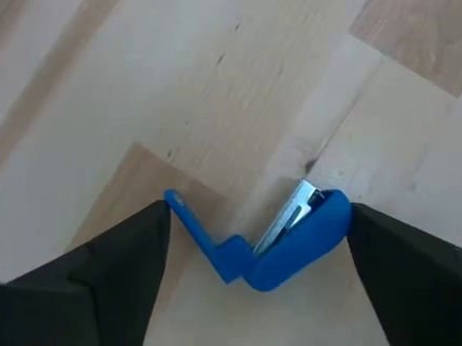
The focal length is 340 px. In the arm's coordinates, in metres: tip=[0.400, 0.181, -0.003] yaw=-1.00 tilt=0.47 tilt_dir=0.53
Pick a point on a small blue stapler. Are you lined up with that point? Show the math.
Small blue stapler: at (261, 246)
Spot straight below the gripper: (258, 214)
Offset right in the picture ≈ 0.001 m
Offset up in the picture ≈ -0.010 m
Picture right, in the arm's axes = (cos(yaw), sin(yaw)) = (cos(-1.00), sin(-1.00)) = (0.540, -0.841)
Picture up, in the arm's axes = (-sin(yaw), cos(yaw)) = (0.841, 0.540)
Move = offset right × picture right + offset up × picture up = 0.001 × (0.540, -0.841) + (-0.010) × (0.841, 0.540) = (-0.008, -0.006) m
Goal = tip + move = (0.400, 0.181) + (-0.008, -0.006) = (0.392, 0.175) m
Distance to move = √((-0.008)² + (-0.006)²) = 0.010 m
Lined up (within 0.02 m)? 0.010 < 0.02, so yes
